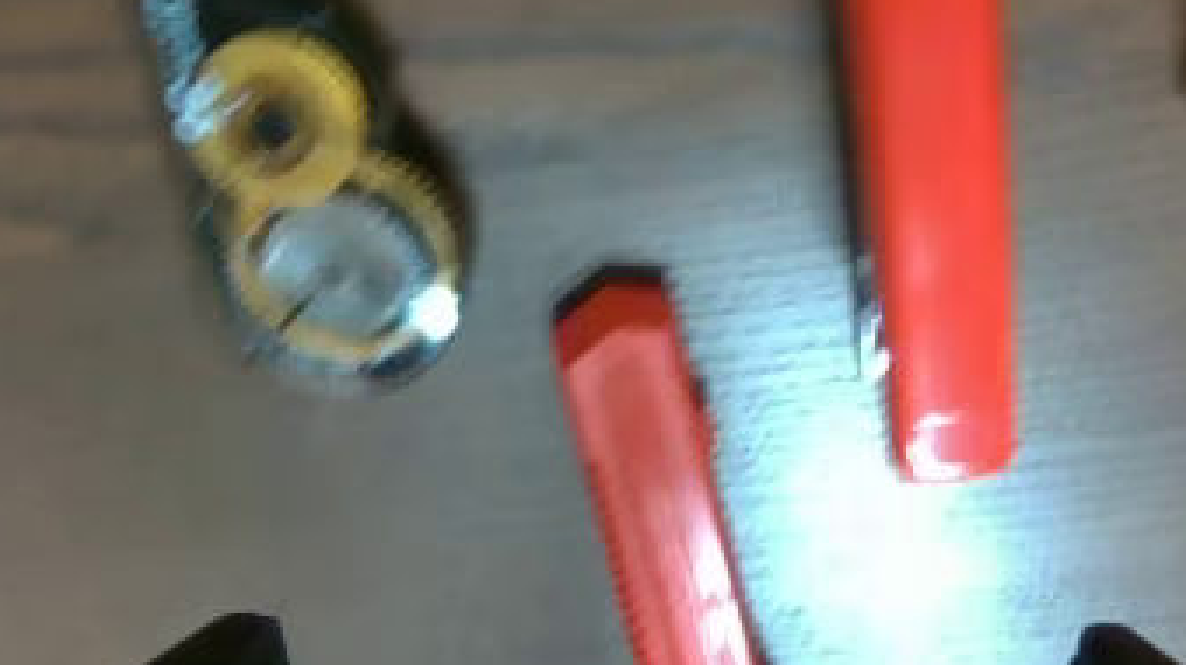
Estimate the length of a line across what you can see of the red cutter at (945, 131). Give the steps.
True size ≈ 2.4 cm
Opposite edges: (842, 135), (1006, 130)
Size in pixels = √((1006 − 842)² + (135 − 130)²) = 164 px
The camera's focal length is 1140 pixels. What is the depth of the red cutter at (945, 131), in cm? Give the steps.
Depth = focal length × true size ÷ size in pixels = 1140 × 2.4 ÷ 164 = 16.7 cm
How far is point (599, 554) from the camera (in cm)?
23.7
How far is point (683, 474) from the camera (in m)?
0.216
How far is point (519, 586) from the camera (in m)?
0.240
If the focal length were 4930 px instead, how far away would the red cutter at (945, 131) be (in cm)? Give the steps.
Depth = focal length × true size ÷ size in pixels = 4930 × 2.4 ÷ 164 = 72.1 cm
